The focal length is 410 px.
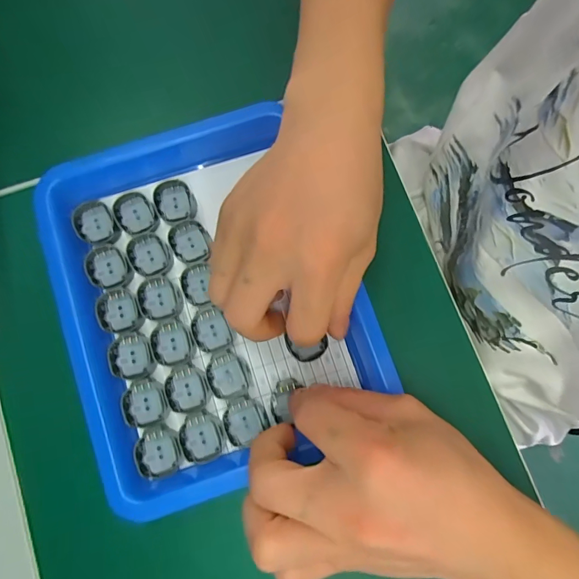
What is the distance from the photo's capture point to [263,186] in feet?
0.644

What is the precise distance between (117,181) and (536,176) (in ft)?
0.838

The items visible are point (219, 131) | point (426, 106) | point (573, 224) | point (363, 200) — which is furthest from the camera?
point (426, 106)

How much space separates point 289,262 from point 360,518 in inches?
4.37

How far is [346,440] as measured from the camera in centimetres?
17.5

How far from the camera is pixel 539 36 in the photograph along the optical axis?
25.5cm

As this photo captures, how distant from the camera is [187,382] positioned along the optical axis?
248 mm

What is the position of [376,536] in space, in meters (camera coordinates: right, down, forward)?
(0.035, 0.099, 0.163)

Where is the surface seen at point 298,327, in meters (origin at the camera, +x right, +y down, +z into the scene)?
(0.005, 0.019, 0.204)

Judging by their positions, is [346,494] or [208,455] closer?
[346,494]

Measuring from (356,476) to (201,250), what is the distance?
0.538ft

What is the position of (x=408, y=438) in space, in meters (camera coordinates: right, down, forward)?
(0.051, 0.064, 0.176)

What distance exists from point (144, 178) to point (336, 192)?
0.508 ft

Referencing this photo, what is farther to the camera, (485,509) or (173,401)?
(173,401)

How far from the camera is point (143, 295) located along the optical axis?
256 millimetres

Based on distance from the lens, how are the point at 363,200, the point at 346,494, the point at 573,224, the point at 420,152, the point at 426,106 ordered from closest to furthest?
the point at 346,494, the point at 363,200, the point at 573,224, the point at 420,152, the point at 426,106

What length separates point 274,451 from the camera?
196 millimetres

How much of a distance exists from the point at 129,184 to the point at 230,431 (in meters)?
0.176

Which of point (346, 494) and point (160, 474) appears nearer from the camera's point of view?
point (346, 494)

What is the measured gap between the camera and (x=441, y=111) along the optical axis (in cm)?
119.0

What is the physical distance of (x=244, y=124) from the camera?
265 mm

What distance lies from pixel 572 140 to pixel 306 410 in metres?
0.186

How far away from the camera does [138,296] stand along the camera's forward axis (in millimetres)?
256
